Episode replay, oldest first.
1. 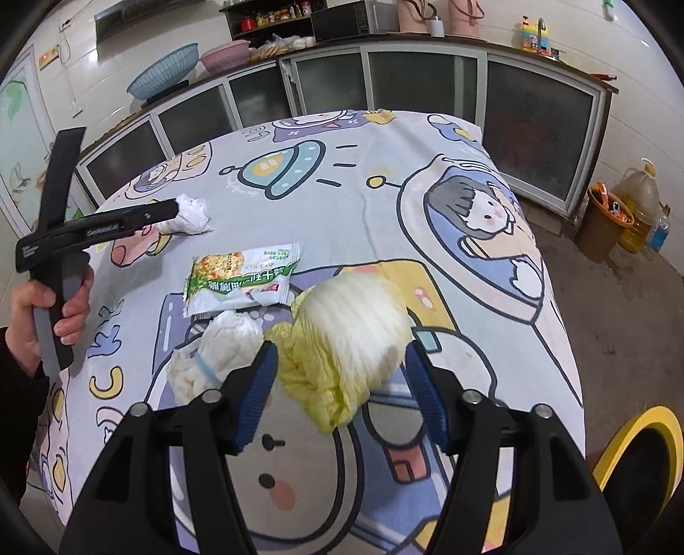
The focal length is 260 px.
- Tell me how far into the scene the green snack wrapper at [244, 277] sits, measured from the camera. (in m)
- Estimated at 0.186 m.
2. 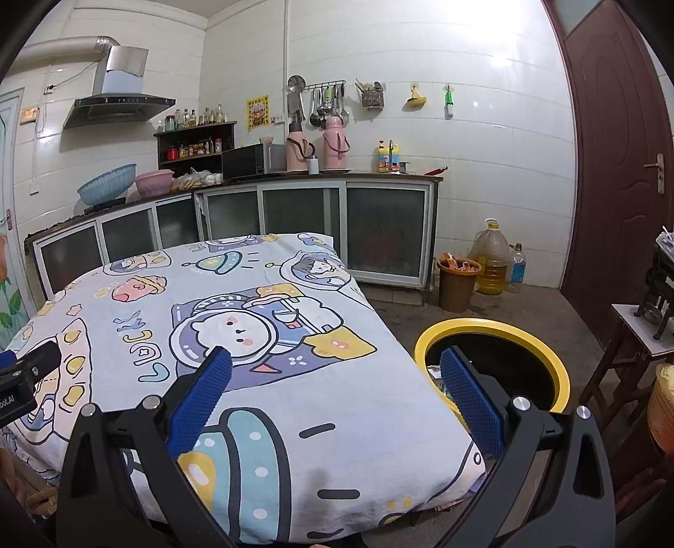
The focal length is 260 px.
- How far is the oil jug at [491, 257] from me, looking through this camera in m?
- The depth is 1.510 m.
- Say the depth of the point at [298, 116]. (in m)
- 1.817 m, roughly.
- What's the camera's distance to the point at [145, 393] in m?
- It's 0.208 m away.
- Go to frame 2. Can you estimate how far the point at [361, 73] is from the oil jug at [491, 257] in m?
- Around 1.646 m.
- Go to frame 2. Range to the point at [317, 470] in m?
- 0.155 m or so.
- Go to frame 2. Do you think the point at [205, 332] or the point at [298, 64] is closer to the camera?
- The point at [205, 332] sits closer.
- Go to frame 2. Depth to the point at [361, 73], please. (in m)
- Depth: 1.538 m.
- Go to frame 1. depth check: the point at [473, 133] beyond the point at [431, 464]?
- Yes.
